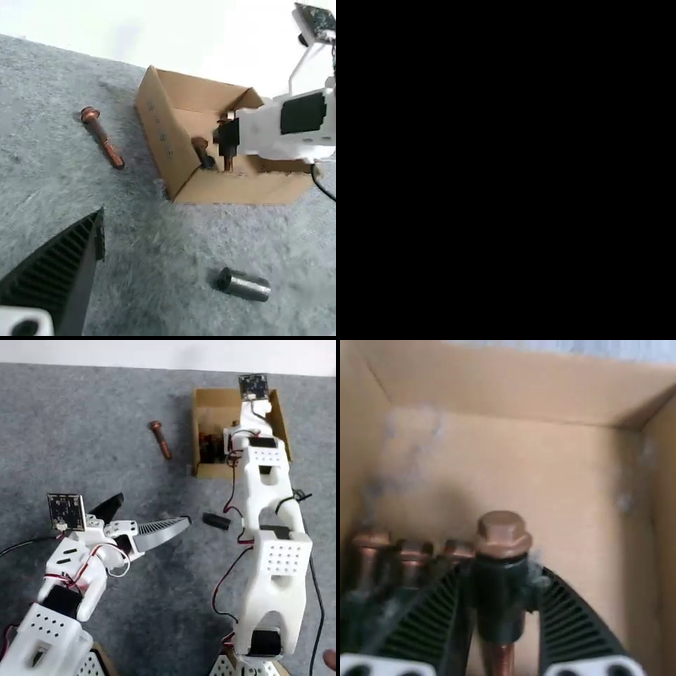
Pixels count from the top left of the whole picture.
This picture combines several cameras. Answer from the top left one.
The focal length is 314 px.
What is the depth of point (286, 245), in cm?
29.3
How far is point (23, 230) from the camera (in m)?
0.218
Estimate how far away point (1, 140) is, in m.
0.271
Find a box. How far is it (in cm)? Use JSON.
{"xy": [169, 136], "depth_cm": 29.3}
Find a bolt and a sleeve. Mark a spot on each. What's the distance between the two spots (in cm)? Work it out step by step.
Bolt: pixel (103, 136), depth ≈ 30.6 cm
Sleeve: pixel (243, 283), depth ≈ 23.1 cm
Offset across the image ≈ 15.7 cm
Depth offset = 30.6 - 23.1 = 7.5 cm
Total distance = sqrt(offset across the image^2 + depth offset^2) = sqrt(15.7^2 + 7.5^2) = 17.4 cm
